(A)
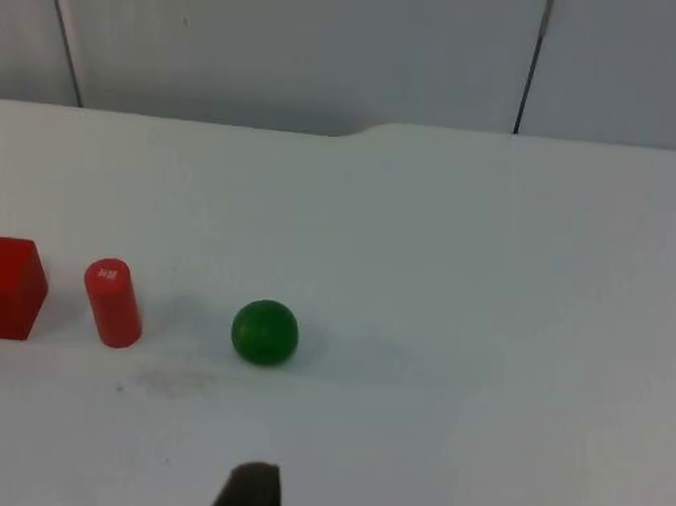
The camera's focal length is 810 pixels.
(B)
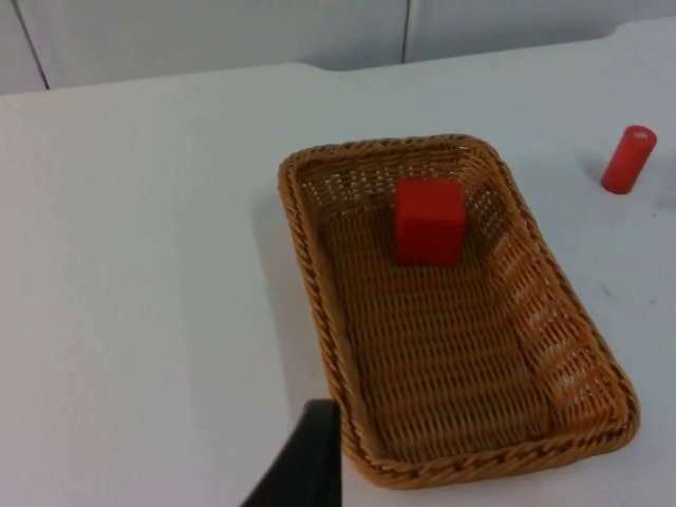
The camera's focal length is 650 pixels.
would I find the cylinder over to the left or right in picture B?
Right.

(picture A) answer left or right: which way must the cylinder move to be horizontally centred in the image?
Right.

